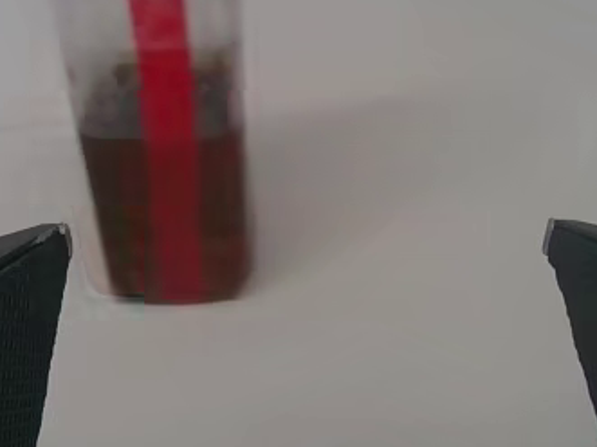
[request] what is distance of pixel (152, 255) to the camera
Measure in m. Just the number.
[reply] 0.193
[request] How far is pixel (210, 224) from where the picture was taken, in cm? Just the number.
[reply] 18.9
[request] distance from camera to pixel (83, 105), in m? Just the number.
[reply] 0.165
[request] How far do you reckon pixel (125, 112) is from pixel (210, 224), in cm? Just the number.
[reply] 3.9
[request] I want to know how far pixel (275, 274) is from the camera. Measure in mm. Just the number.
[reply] 216
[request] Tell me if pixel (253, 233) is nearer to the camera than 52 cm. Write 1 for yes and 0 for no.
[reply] 1
